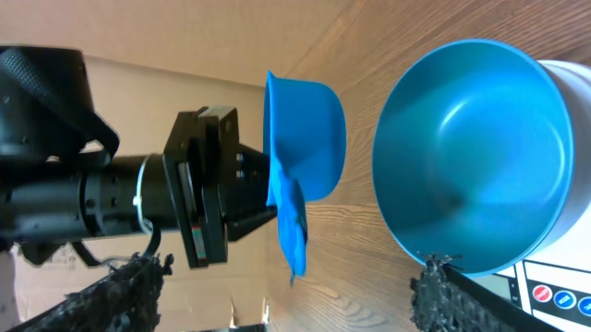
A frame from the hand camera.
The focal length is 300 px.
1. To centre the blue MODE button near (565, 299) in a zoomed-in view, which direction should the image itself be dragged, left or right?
left
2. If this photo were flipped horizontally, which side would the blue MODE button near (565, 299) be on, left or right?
left
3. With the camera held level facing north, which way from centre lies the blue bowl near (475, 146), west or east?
east
